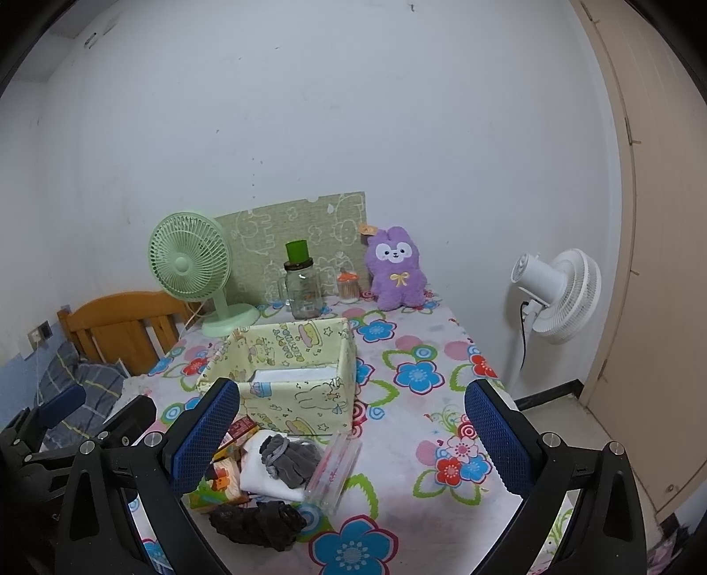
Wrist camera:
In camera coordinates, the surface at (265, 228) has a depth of 28.2 inches.
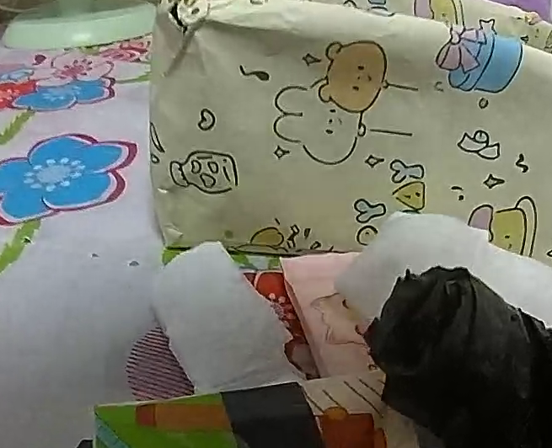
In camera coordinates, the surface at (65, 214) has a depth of 8.4 inches.
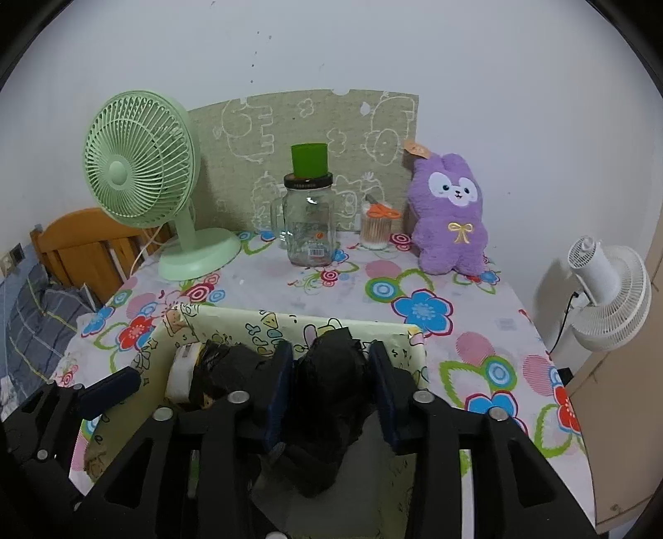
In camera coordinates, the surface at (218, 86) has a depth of 13.6 inches.
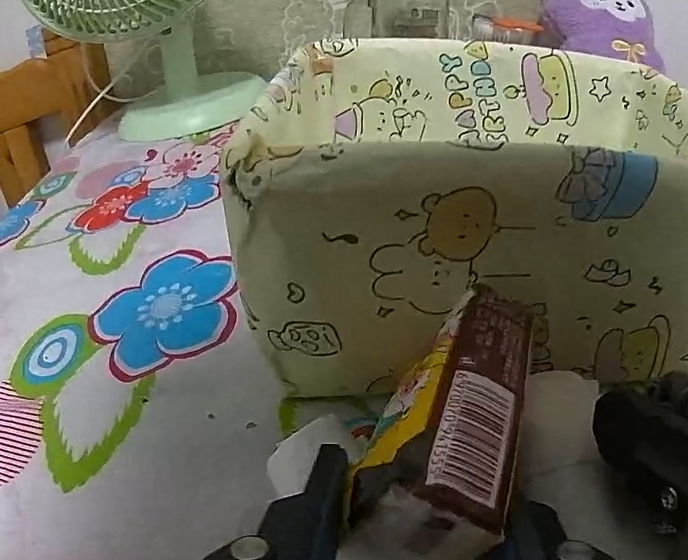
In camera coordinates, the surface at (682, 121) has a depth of 7.1 inches.
